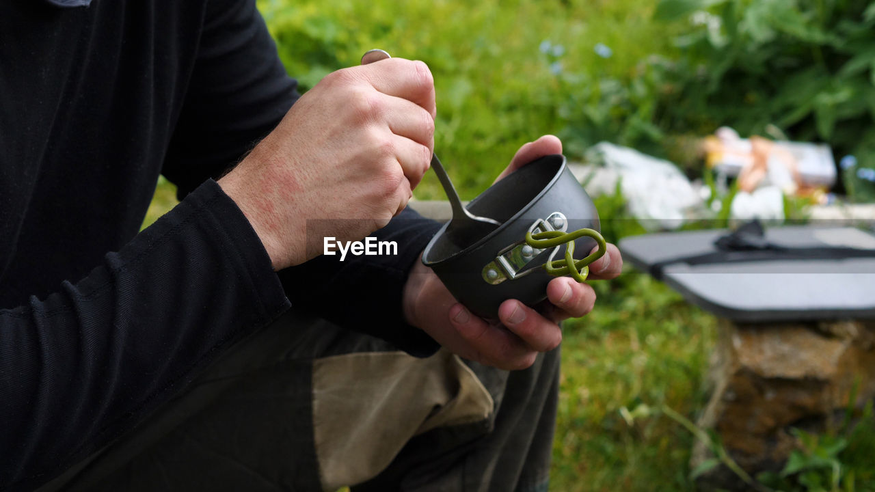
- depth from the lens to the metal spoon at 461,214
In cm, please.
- 86.0 centimeters.
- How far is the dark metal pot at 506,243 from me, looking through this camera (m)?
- 0.780 meters.
